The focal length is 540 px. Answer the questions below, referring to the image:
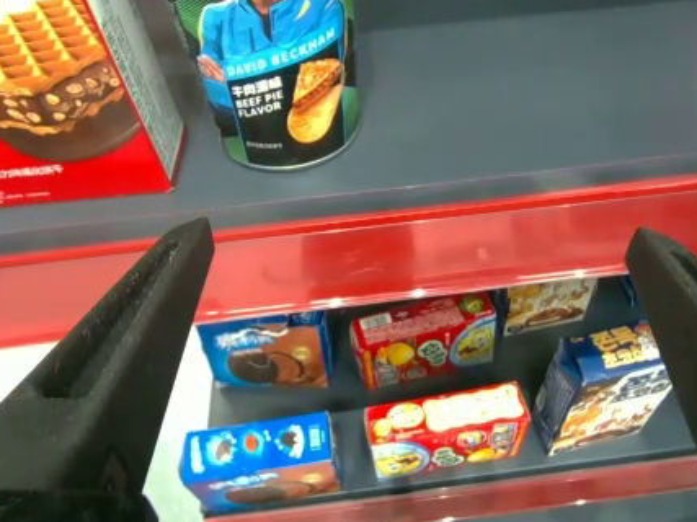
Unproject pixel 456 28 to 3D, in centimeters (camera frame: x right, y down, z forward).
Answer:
(6.2, -13.2, 30.2)

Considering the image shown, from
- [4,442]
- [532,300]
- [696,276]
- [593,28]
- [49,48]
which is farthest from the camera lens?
[532,300]

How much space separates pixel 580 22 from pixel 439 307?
326 millimetres

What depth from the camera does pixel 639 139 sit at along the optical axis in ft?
0.755

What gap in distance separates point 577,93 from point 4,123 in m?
0.247

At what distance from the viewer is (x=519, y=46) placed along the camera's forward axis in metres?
0.286

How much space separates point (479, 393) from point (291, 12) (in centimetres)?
40.4

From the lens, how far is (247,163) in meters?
0.239

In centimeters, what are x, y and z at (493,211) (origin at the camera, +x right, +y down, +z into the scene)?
(6.0, -2.0, 21.8)

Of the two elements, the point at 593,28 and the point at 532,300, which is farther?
the point at 532,300

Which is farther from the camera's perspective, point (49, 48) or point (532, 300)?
point (532, 300)

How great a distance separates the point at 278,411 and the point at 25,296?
408 millimetres

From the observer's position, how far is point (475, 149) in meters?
0.236

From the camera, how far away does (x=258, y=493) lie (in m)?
0.508

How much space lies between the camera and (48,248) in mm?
231

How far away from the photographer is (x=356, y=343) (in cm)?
55.9

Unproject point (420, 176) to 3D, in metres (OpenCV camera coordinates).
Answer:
(0.031, -0.036, 0.227)

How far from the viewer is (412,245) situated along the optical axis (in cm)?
22.4

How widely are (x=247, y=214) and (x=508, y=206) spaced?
0.109 m

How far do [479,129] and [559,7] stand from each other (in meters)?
0.127

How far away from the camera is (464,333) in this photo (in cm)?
56.6

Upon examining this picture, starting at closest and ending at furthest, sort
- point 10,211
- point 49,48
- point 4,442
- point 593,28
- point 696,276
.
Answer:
point 4,442 → point 696,276 → point 49,48 → point 10,211 → point 593,28
